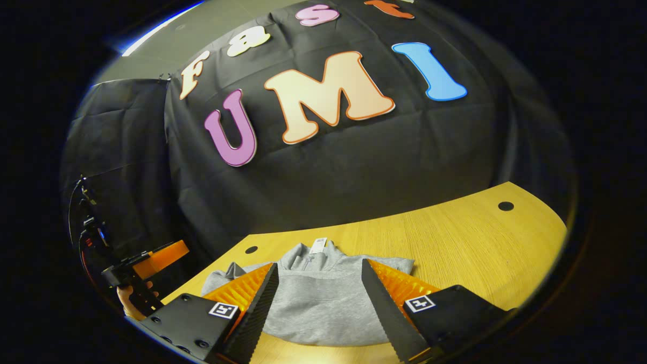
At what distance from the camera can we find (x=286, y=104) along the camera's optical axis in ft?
1.685

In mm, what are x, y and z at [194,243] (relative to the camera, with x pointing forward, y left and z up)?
(801, 823, -431)

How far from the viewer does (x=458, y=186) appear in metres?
0.444

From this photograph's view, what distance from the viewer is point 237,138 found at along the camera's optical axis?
60.5 centimetres

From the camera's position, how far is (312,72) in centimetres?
46.0

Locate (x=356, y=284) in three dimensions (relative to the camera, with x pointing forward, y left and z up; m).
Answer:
(0.270, -0.064, -0.219)

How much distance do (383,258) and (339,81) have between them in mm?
568

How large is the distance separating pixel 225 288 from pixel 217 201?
807 millimetres

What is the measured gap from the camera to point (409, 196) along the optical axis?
1.657ft

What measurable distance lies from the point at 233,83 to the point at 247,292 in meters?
0.766

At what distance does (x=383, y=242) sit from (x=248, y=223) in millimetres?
598

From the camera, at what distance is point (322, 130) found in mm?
517

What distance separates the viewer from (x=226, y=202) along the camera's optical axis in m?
0.724

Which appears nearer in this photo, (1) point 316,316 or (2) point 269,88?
(1) point 316,316

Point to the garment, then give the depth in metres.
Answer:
(322, 305), 0.231 metres

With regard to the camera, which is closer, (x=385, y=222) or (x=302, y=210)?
(x=385, y=222)

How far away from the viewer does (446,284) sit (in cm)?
19.1

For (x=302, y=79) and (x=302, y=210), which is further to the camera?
(x=302, y=210)
